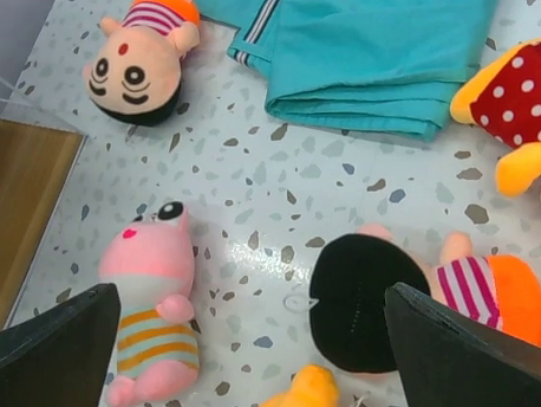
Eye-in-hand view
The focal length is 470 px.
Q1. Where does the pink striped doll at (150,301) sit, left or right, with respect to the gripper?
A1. Confirmed: left.

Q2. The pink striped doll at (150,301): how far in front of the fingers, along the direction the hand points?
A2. The pink striped doll at (150,301) is 15.0 centimeters ahead.

